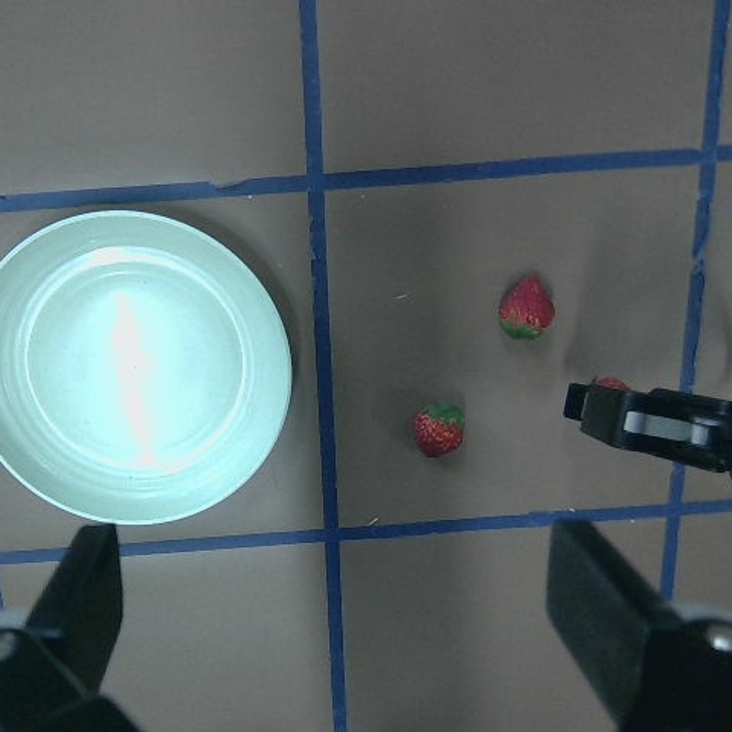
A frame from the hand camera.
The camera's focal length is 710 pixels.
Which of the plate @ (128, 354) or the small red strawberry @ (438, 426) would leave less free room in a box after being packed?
the plate

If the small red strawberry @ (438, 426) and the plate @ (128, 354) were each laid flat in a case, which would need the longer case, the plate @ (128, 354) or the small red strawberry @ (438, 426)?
the plate

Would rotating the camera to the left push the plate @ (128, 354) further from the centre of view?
no

